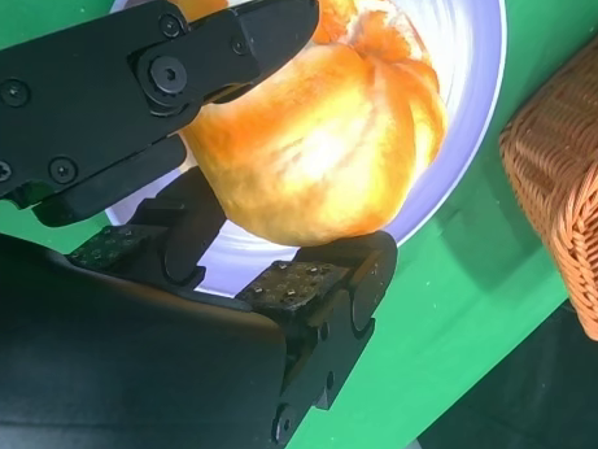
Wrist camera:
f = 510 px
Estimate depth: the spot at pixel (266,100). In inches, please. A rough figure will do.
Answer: 4 inches
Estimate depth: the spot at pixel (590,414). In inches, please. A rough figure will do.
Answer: 29 inches
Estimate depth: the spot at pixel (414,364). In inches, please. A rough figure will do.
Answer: 16 inches
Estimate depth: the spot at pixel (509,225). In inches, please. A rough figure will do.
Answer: 14 inches
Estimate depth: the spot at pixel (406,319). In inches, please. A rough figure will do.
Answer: 15 inches
